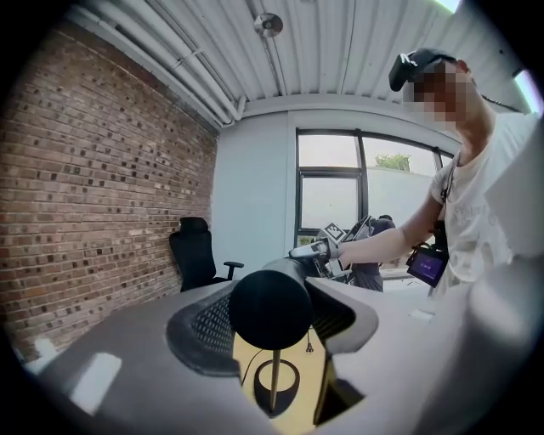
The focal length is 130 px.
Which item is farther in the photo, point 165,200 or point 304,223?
point 304,223

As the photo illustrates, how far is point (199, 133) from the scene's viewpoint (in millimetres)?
1337

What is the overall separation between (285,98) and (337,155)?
1093 mm

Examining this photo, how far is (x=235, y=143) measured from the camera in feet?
5.506

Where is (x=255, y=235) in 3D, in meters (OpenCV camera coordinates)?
(-0.193, 0.236, 1.608)

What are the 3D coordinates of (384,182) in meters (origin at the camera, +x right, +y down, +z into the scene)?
(1.589, -0.490, 1.410)

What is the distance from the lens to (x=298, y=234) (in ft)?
5.617

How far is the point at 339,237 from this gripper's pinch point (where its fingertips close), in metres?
0.311

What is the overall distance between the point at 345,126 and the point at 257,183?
1.544 m

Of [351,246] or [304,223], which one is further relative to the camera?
[304,223]

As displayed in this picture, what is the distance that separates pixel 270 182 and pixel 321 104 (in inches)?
49.23

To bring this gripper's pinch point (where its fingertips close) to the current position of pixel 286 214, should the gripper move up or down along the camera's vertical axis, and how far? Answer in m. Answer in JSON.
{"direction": "up", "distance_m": 0.086}

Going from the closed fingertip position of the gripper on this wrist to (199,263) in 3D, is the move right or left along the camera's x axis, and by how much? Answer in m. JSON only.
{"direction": "left", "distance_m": 0.732}

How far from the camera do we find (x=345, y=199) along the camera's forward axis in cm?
158.8

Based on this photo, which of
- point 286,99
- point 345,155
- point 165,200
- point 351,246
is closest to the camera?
point 351,246

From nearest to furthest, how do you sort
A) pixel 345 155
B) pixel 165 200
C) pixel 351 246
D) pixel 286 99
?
1. pixel 351 246
2. pixel 165 200
3. pixel 286 99
4. pixel 345 155

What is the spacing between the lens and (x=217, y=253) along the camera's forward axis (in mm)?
1717

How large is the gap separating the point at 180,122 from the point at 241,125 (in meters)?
0.907

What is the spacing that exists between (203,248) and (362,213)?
1.978m

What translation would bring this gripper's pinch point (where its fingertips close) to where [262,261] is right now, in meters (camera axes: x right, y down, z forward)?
(-0.115, 0.510, 1.476)

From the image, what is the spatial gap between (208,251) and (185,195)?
2.230 ft

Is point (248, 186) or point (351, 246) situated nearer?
point (351, 246)

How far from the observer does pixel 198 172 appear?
142.6 cm

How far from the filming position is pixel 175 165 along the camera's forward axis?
109.4 centimetres

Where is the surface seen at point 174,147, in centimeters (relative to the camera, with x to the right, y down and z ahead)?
(-98.7, -72.1, 104.2)

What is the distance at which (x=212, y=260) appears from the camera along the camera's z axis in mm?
1340

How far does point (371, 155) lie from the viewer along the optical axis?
145.1 cm
